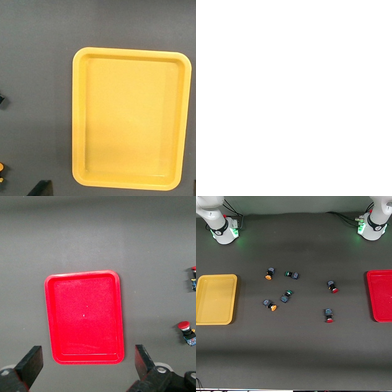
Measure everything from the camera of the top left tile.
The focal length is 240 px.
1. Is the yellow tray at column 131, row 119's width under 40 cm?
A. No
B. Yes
B.
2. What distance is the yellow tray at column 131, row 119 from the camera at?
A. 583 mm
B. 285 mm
A.
